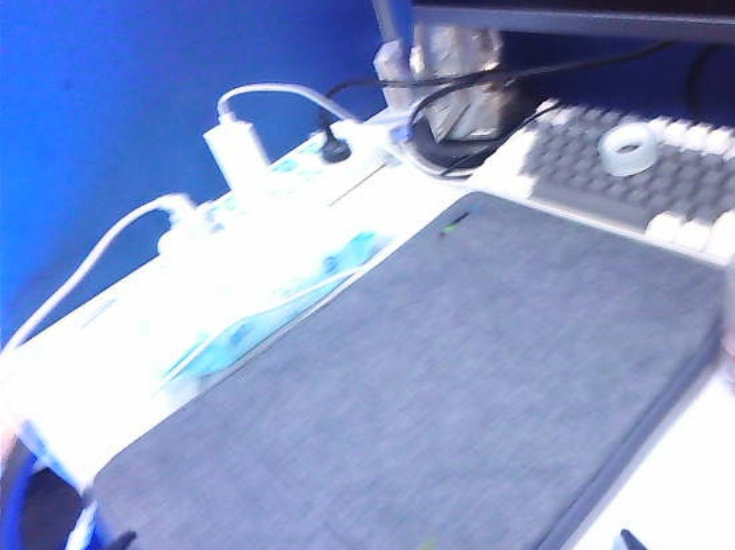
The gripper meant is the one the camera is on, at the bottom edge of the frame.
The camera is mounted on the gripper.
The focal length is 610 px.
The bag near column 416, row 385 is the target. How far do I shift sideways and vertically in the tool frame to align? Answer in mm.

left 10 and down 190

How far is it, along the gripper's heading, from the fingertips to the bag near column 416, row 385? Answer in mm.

271

